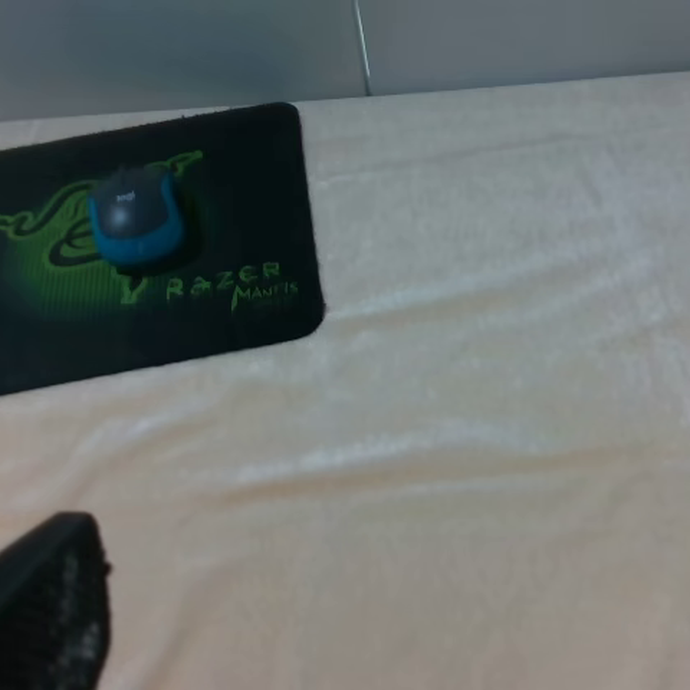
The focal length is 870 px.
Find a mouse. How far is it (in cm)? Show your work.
Location: (135, 214)
Endpoints: (124, 170), (147, 264)
Size in the image = sqrt((147 - 124)^2 + (264 - 170)^2) = 97 px
Physical size ≈ 6.1 cm
Depth = focal length * physical size / size in the image = 870 * 6.1 / 97 = 54.7 cm
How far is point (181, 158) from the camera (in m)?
0.633
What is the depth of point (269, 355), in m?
0.498
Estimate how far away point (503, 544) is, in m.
0.406
